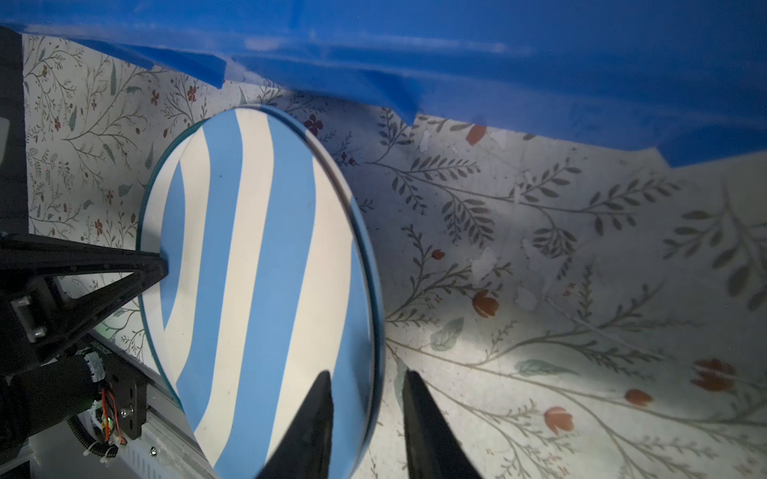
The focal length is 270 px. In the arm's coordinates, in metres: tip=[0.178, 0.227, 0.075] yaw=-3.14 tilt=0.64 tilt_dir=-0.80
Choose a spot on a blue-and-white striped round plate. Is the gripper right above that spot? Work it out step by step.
Blue-and-white striped round plate: at (262, 311)
Where the gripper would land: (378, 373)
Error right in the image ≈ -0.077 m
Error up in the image ≈ 0.009 m
Image right, in the arm's axes = (cos(yaw), sin(yaw)) = (cos(-3.14), sin(-3.14)) = (-1.000, -0.002)
Image up, in the arm's axes = (-sin(yaw), cos(yaw)) = (0.002, -1.000)
Move = error right · image right + error up · image up = -0.077 · (-1.000, -0.002) + 0.009 · (0.002, -1.000) = (0.077, -0.009) m
Target = tip + move = (0.178, 0.227) + (0.077, -0.009) = (0.255, 0.218) m
Length of the move = √(0.077² + (-0.009)²) = 0.078 m
Lined up (within 0.02 m)? 0.078 ≥ 0.02, so no
